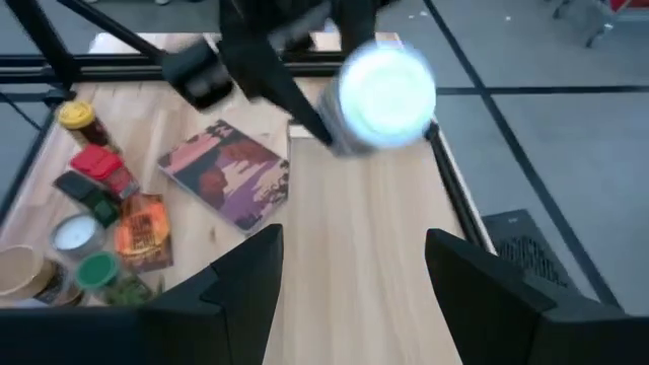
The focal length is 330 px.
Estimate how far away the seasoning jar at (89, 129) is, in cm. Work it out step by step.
Real size ≈ 4.9 cm
Opposite edges: (76, 141), (100, 120)
Size in the image = √((100 − 76)² + (141 − 120)²) = 32 px
Distance = focal length × real size / size in the image = 330 × 4.9 / 32 = 50.5 cm
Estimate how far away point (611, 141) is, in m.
1.802
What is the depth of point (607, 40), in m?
2.399
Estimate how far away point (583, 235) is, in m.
1.451
